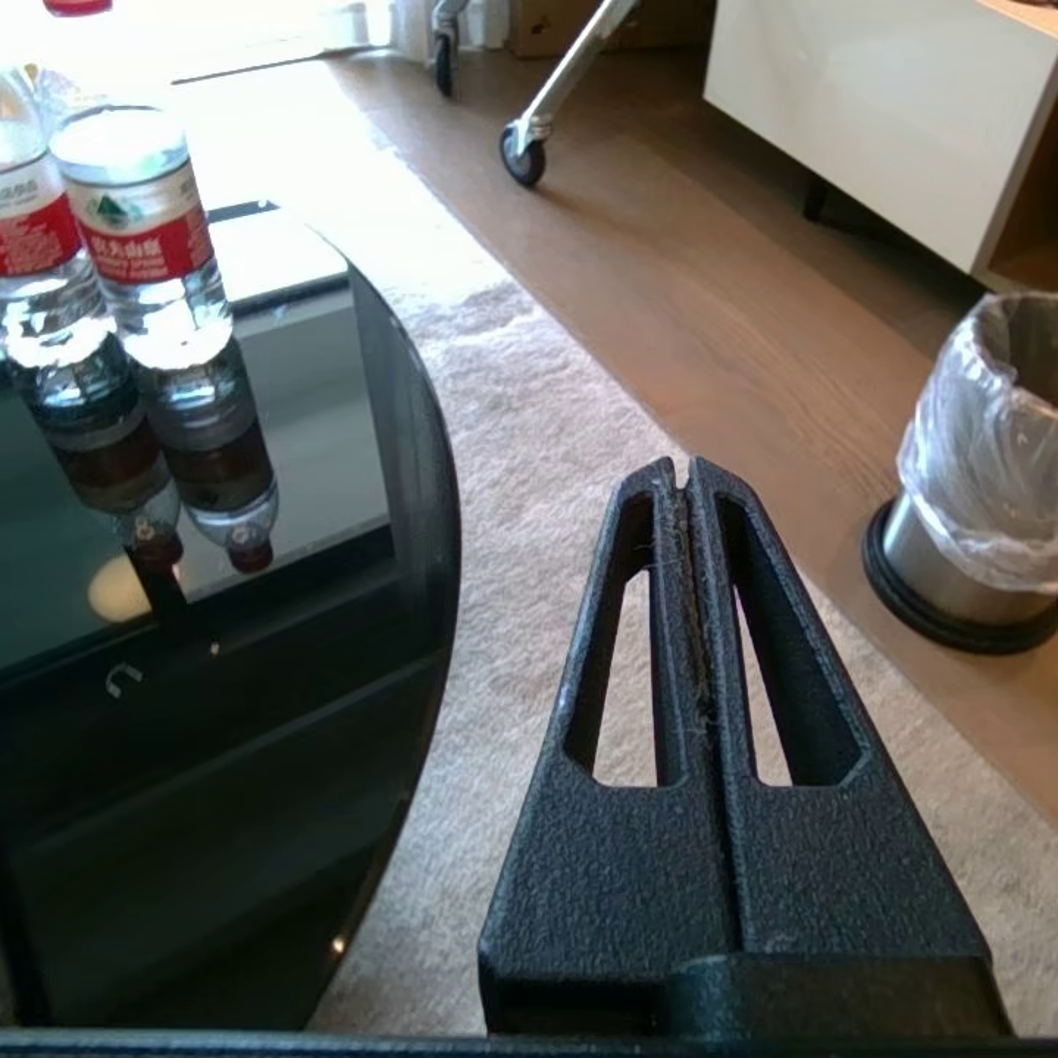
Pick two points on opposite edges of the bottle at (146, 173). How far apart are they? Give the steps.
Actual size ~ 5.8 cm
Edge pixels: (70, 197), (190, 161)
Apparent size = sqrt((190 - 70)**2 + (197 - 161)**2) = 125 px
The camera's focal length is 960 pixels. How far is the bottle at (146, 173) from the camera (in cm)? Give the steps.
Distance = focal length * actual size / apparent size = 960 * 5.8 / 125 = 44.5 cm
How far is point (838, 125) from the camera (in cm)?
138.0
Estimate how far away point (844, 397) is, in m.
1.27
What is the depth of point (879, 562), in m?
1.05
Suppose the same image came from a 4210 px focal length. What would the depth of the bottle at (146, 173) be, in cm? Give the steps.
Distance = focal length * actual size / apparent size = 4210 * 5.8 / 125 = 195.3 cm
